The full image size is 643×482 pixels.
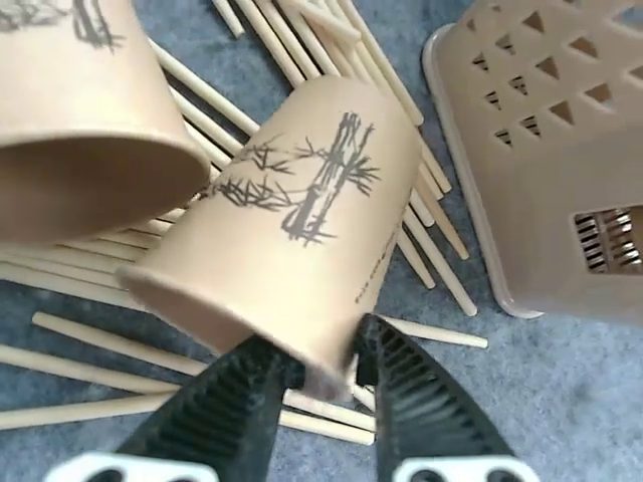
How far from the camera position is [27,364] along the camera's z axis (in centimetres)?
15.6

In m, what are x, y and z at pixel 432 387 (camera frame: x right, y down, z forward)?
(0.021, 0.031, 0.096)

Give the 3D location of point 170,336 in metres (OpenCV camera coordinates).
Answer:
(-0.062, 0.036, 0.173)

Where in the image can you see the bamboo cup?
[291,231]

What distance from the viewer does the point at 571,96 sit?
0.149 m

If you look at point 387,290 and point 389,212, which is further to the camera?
point 387,290

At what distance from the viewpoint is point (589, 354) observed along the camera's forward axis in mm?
233

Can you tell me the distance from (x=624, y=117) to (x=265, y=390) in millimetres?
129

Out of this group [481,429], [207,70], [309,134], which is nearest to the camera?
[481,429]

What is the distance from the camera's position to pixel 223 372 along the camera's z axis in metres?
0.101

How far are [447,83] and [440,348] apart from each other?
12.1cm

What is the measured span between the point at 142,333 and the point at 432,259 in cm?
12.5

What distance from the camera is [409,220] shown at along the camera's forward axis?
0.203m

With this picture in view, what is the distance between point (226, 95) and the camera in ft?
0.611

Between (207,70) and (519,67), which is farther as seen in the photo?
(207,70)

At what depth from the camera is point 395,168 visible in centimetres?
14.0

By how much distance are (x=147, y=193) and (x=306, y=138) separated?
0.057 metres

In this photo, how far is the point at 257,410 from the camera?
9.3 cm
